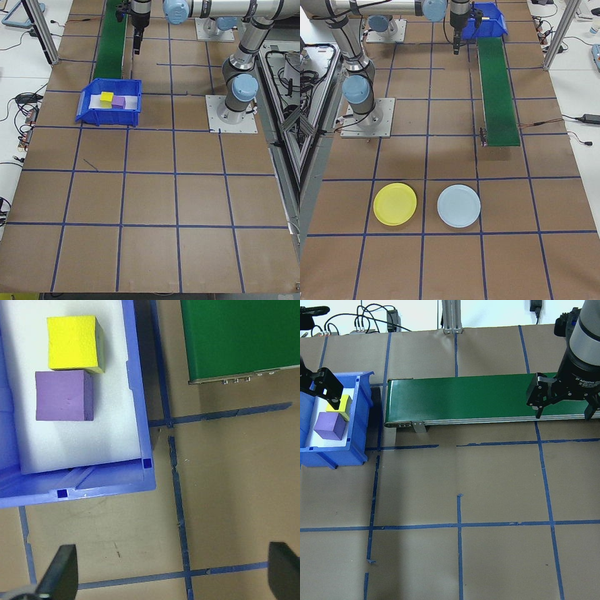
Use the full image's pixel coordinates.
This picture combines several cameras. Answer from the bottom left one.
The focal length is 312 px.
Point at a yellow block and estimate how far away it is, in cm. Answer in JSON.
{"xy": [71, 342], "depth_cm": 36.9}
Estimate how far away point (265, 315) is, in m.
0.38
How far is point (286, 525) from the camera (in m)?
0.48
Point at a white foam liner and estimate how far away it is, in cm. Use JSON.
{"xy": [110, 378], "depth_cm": 43.5}
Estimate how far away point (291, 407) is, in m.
0.46
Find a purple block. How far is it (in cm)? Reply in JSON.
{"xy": [64, 395], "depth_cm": 37.2}
